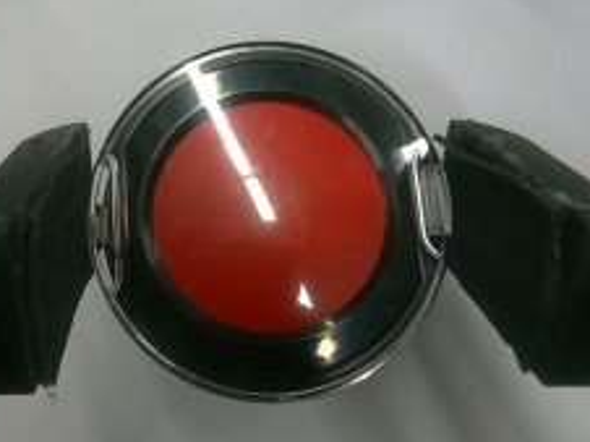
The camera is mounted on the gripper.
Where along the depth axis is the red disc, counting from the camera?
From where the picture was taken, the red disc is about 8.4 centimeters away.
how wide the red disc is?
From the image, the width of the red disc is estimated at 3.5 centimeters.
